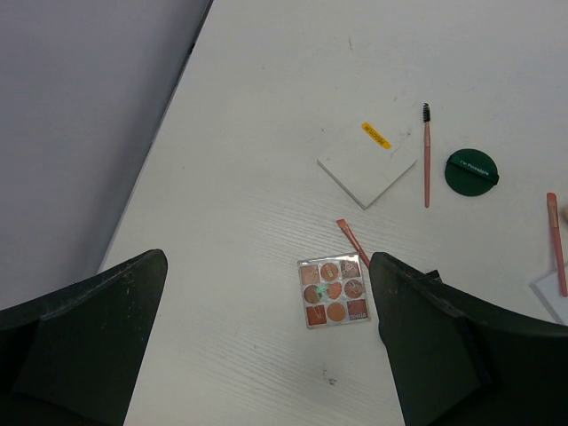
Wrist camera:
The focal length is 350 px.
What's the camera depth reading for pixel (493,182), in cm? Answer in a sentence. It's roughly 35.1cm from the lens.
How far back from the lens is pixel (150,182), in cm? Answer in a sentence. That's 41.7cm.
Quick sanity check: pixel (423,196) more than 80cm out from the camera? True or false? false
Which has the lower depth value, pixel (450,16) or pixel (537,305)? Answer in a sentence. Pixel (537,305) is in front.
